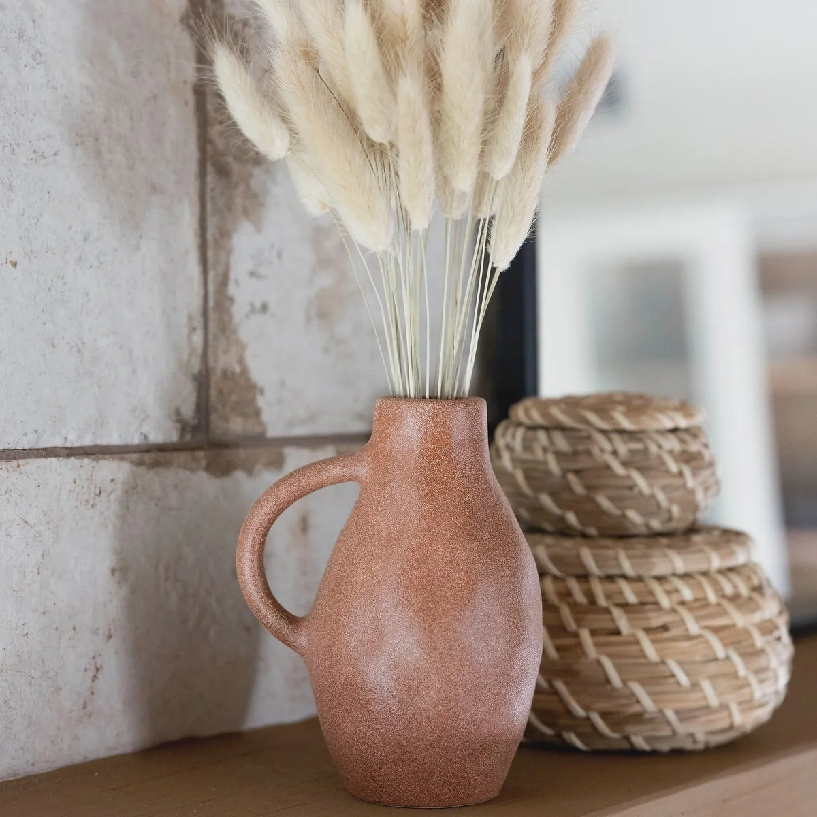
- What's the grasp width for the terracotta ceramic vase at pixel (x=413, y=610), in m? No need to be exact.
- 0.12 meters
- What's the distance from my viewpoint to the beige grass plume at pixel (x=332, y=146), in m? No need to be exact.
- 0.62 meters
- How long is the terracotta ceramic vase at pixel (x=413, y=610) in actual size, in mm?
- 177 millimeters
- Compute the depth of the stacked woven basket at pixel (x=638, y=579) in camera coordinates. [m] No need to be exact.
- 0.74 meters
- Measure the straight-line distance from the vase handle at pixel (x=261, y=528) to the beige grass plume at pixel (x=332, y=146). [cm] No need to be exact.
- 17 centimeters
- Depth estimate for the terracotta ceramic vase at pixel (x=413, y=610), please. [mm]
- 628 millimeters
